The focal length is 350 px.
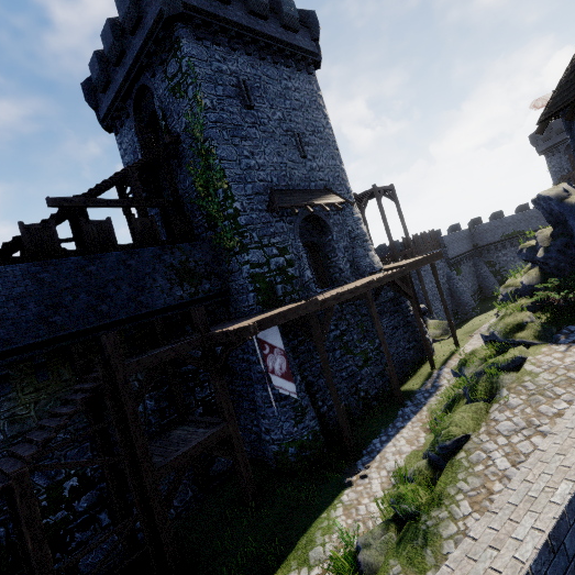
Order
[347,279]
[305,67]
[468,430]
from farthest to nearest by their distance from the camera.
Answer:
1. [305,67]
2. [347,279]
3. [468,430]

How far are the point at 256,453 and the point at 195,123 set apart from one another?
1519 centimetres

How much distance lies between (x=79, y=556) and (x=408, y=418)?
11873 mm

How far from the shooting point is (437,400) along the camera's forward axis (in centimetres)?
1580

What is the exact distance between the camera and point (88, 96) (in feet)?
72.0

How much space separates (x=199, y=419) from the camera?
13445 mm

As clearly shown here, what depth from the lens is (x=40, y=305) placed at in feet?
37.6

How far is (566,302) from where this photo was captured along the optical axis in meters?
13.1

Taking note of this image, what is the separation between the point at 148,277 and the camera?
14.3 m

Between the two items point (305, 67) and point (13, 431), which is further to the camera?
point (305, 67)

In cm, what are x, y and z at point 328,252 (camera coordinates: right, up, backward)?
(236, 209, -2044)

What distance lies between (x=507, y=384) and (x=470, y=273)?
35.0m

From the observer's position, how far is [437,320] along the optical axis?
29.9m

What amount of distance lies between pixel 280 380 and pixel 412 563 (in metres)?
6.16

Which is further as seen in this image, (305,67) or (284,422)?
(305,67)

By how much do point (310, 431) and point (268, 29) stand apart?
20.7 metres

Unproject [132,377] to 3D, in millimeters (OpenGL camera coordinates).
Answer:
(-5931, -3417, -13622)

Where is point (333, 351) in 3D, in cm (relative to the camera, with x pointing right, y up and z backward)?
(223, -305, -1723)

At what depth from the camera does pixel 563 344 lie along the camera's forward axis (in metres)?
11.5

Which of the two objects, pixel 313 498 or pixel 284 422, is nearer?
pixel 313 498

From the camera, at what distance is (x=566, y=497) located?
3.28m

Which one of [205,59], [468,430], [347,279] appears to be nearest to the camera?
[468,430]

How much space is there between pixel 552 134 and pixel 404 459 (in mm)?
53144
